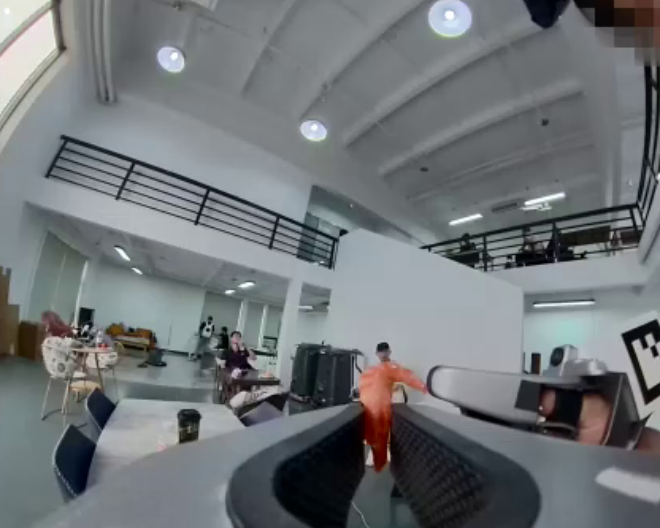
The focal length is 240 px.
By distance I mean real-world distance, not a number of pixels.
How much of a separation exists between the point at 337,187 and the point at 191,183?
3490 mm

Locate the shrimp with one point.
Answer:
[379, 413]

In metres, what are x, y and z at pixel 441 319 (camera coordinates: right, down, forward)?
(1.552, 0.772, 3.039)

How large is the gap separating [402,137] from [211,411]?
6.797 meters

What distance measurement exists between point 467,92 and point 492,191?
3.471 meters

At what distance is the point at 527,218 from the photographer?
637.0 centimetres

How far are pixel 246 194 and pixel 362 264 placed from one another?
291.5cm

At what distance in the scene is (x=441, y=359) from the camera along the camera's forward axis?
2.829 m

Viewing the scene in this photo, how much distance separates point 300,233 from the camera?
568.0cm

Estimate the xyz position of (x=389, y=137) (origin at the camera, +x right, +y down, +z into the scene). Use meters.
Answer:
(1.472, -3.446, 5.986)

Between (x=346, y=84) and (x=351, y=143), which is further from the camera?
(x=351, y=143)

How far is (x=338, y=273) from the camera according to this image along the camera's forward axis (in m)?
5.439

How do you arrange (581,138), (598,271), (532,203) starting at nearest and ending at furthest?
(598,271)
(581,138)
(532,203)

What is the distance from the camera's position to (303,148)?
5.988 m

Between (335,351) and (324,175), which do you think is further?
(324,175)

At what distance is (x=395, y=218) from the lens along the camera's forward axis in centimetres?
746.3

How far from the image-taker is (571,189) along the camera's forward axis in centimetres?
488.0

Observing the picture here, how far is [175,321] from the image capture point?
7976 mm
